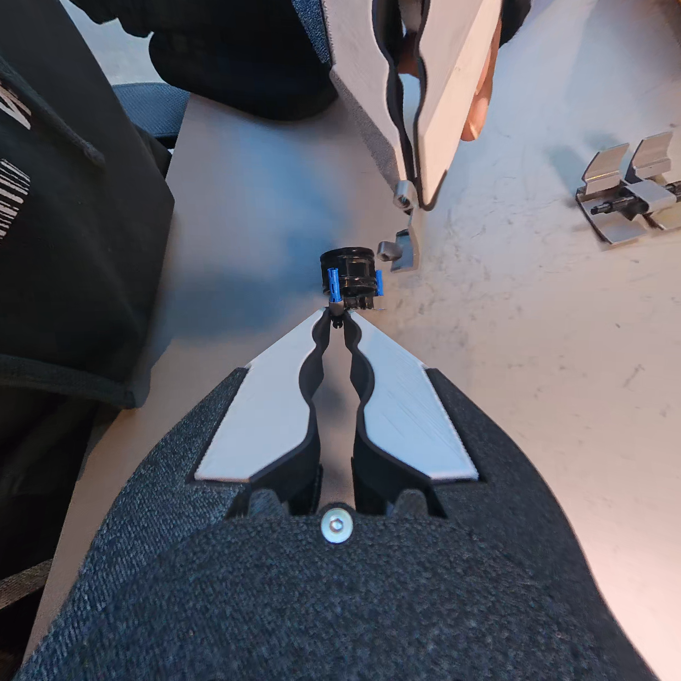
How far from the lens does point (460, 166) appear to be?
202mm

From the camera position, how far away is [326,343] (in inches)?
4.91

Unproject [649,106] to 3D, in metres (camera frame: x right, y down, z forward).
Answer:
(0.218, -0.165, 0.202)

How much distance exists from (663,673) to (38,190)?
0.343 metres

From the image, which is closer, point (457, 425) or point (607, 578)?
point (457, 425)

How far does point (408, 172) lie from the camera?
0.373ft

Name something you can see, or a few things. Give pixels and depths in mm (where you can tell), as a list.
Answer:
- grey connector (403,236)
- black wheel hub (348,274): 143 mm

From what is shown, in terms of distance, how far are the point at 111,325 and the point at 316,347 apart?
5.11 inches

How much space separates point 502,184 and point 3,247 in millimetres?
269

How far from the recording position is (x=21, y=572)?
0.528 feet

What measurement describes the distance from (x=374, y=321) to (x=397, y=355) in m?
0.078

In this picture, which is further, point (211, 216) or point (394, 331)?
point (211, 216)

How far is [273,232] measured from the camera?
0.201 meters

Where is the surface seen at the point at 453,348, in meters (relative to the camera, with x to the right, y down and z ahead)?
(0.066, 0.004, 0.168)

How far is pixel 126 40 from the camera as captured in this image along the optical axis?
1.314ft

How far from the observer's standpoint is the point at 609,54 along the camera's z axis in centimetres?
21.8

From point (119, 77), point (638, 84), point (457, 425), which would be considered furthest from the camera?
point (119, 77)

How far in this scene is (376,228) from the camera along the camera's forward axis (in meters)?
0.194
